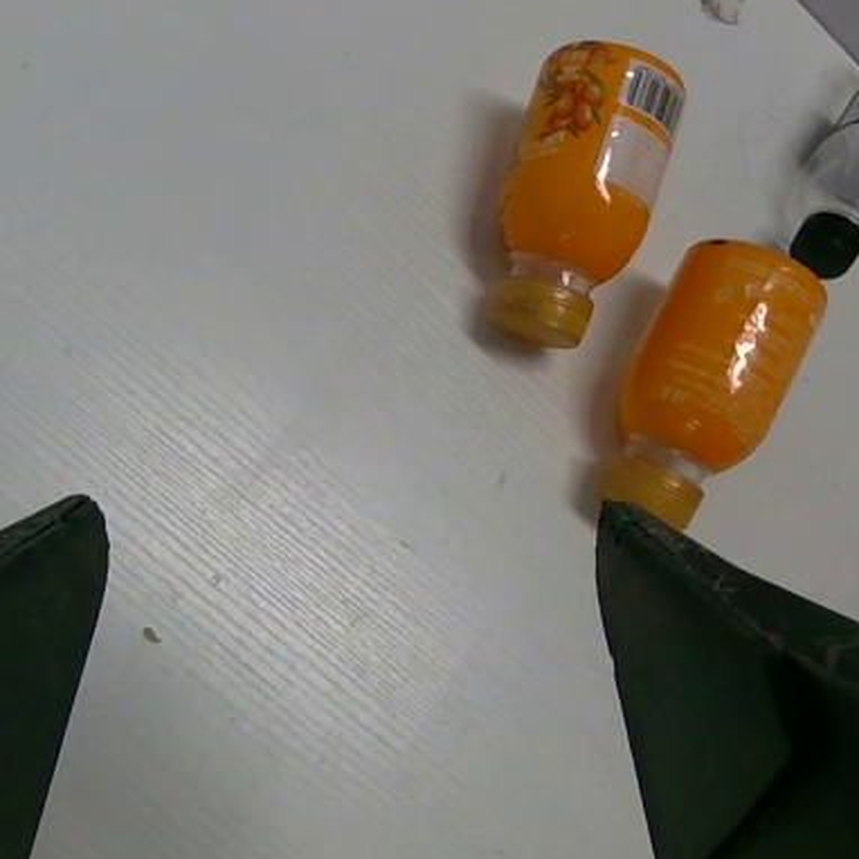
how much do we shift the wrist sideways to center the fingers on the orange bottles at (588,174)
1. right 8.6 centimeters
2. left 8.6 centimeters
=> 1. right 8.6 centimeters
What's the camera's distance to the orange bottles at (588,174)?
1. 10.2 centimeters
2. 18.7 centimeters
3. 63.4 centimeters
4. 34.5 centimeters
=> 4. 34.5 centimeters
